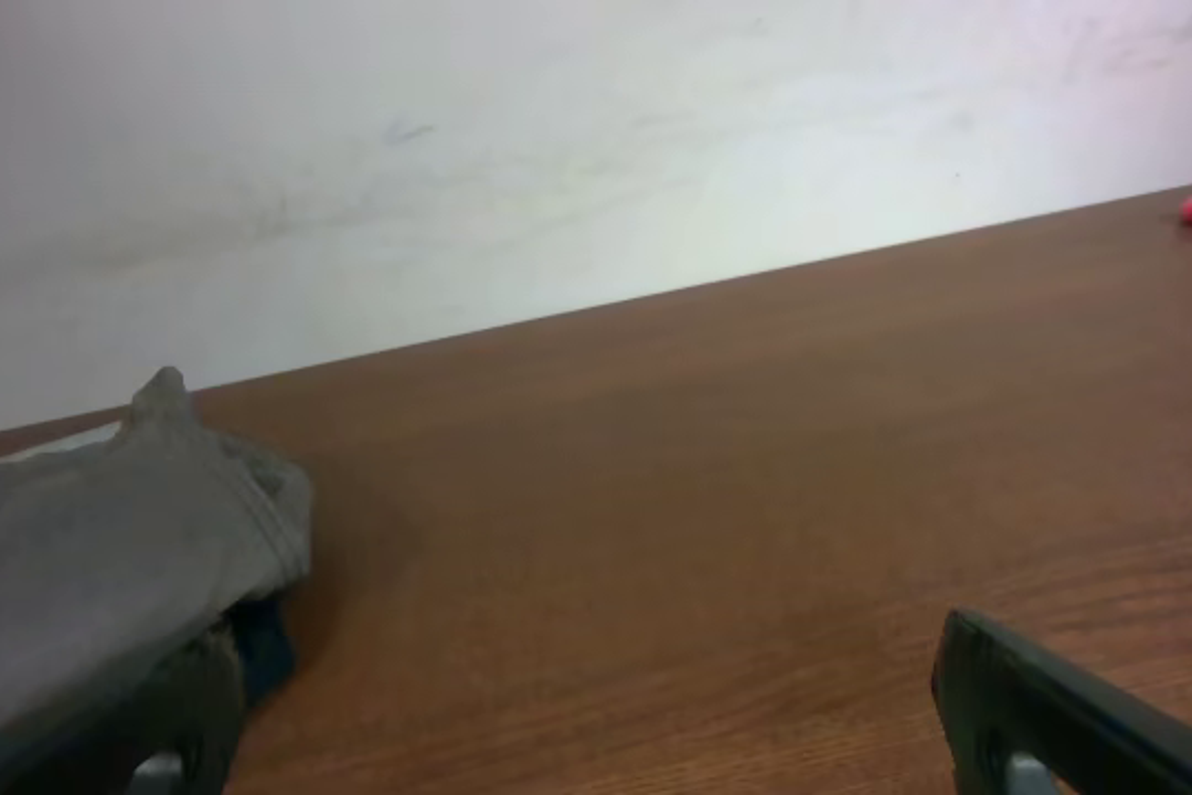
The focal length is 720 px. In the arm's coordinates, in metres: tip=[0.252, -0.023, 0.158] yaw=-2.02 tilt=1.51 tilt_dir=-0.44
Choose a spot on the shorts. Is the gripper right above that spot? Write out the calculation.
Shorts: at (51, 562)
Where the gripper would land: below the image
Error right in the image ≈ -0.238 m
Error up in the image ≈ 0.154 m
Image right, in the arm's axes = (cos(yaw), sin(yaw)) = (cos(-2.02), sin(-2.02)) = (-0.434, -0.901)
Image up, in the arm's axes = (-sin(yaw), cos(yaw)) = (0.901, -0.434)
Move = error right × image right + error up × image up = -0.238 × (-0.434, -0.901) + 0.154 × (0.901, -0.434) = (0.242, 0.148) m
New position = tip + move = (0.252, -0.023) + (0.242, 0.148) = (0.494, 0.125) m
Distance to move = √(0.242² + 0.148²) = 0.284 m
Lined up (within 0.02 m)? 0.284 ≥ 0.02, so no
